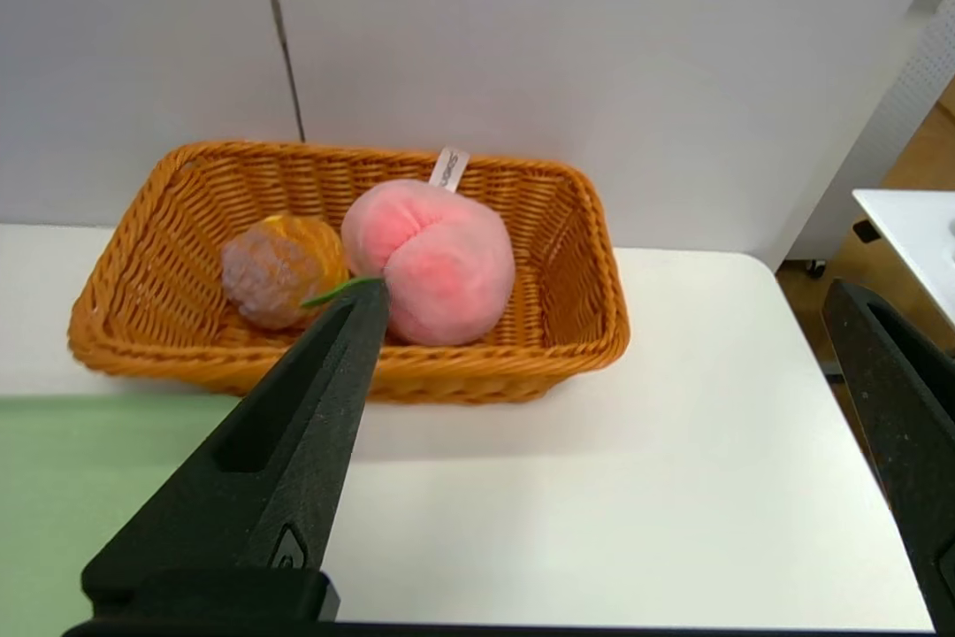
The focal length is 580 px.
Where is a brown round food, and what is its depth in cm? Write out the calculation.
Position in the image: (279, 266)
Opposite edges: (237, 306), (333, 228)
Size in pixels = √((333 - 237)² + (306 - 228)²) = 124 px
Real size ≈ 7.6 cm
Distance = focal length · real size / size in pixels = 580 · 7.6 / 124 = 35.5 cm
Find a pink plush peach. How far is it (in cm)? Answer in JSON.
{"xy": [434, 257], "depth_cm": 34.4}
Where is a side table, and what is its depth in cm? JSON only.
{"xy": [920, 239], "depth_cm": 108.7}
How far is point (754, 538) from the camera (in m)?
0.363
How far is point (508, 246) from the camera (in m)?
0.395
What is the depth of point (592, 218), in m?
0.406
